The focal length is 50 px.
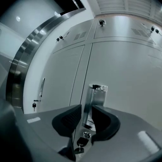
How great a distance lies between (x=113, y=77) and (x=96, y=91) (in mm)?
48

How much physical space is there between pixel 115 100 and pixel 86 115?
0.233 feet

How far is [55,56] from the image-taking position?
243 millimetres

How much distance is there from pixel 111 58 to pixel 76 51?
0.407ft

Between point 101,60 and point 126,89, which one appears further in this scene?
point 101,60

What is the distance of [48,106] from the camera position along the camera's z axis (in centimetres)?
17.5

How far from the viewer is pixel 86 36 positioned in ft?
0.55

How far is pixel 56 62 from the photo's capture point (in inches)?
8.49

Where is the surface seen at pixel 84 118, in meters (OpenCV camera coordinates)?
(0.005, 0.086, 0.093)

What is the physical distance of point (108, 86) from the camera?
8.8cm

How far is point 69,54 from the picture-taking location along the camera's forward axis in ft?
0.58

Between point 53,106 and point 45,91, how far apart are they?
10.6cm

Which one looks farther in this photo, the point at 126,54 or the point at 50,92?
the point at 50,92

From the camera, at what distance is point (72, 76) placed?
14.1 centimetres

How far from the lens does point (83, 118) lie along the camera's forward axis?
0.09m

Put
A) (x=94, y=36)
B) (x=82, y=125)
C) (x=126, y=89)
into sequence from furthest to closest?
1. (x=94, y=36)
2. (x=82, y=125)
3. (x=126, y=89)

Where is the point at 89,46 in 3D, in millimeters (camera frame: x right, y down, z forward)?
(27, -118, 140)

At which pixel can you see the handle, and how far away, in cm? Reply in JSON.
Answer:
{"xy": [95, 93], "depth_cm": 9.3}
